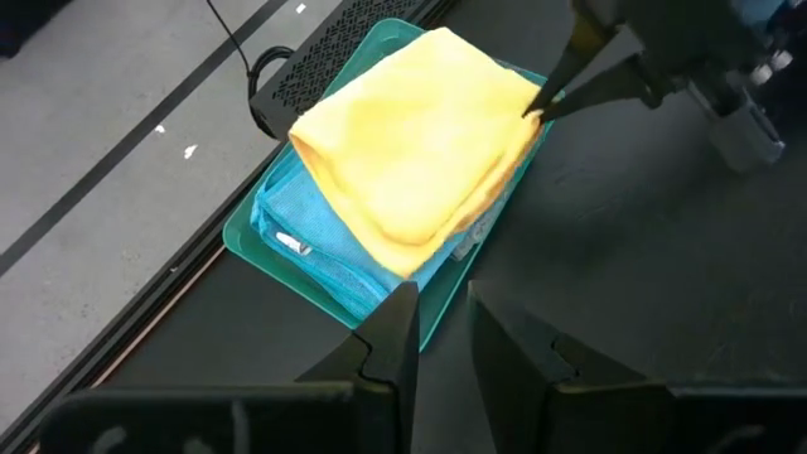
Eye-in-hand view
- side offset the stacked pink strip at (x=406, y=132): not in this picture
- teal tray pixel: (x=241, y=235)
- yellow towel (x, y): (x=410, y=150)
